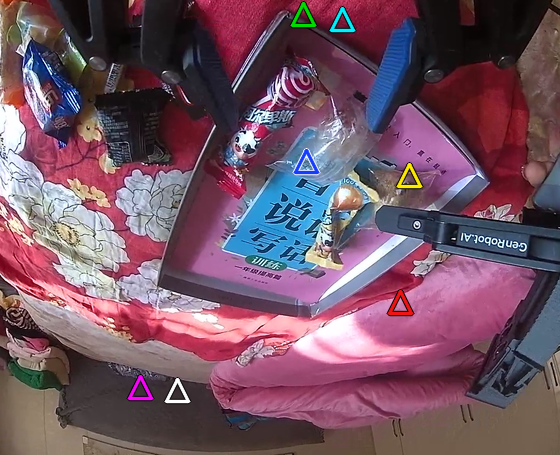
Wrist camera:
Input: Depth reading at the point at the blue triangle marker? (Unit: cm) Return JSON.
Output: {"answer_cm": 16.0}
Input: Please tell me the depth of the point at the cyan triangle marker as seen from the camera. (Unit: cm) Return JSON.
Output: {"answer_cm": 11.8}
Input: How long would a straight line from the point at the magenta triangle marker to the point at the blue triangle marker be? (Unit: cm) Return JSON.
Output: {"answer_cm": 201.6}
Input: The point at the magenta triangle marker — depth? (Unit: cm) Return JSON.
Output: {"answer_cm": 142.7}
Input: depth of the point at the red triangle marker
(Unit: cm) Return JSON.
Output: {"answer_cm": 38.6}
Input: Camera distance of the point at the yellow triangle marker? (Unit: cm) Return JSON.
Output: {"answer_cm": 19.4}
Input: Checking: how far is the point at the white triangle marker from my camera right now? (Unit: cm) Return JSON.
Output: {"answer_cm": 155.5}
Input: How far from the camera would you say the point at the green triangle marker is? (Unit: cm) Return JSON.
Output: {"answer_cm": 11.8}
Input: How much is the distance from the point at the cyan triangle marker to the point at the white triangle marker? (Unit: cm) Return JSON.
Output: {"answer_cm": 211.0}
